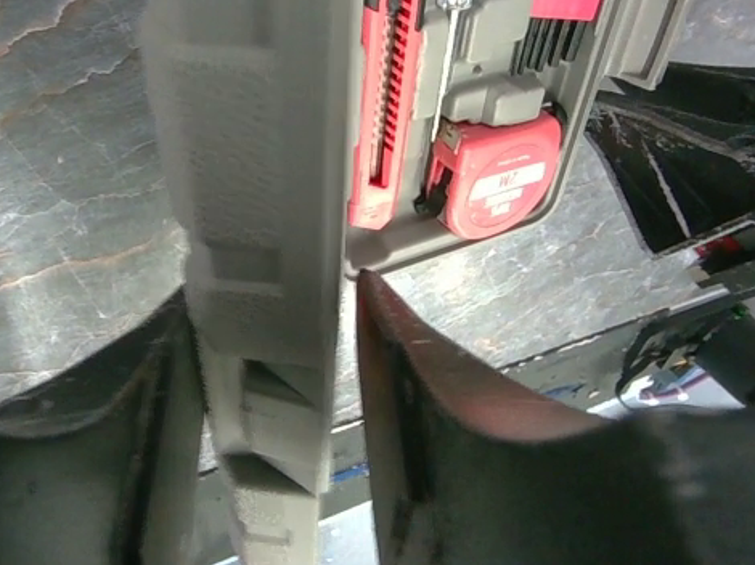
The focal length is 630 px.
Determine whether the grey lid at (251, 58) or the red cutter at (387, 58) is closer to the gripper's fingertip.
The grey lid.
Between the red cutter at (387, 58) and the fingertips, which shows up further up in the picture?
The red cutter at (387, 58).
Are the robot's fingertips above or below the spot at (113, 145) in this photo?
Below.
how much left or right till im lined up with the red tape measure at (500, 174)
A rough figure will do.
90 millimeters to the right.
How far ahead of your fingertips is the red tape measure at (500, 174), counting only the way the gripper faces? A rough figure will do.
99 millimeters.
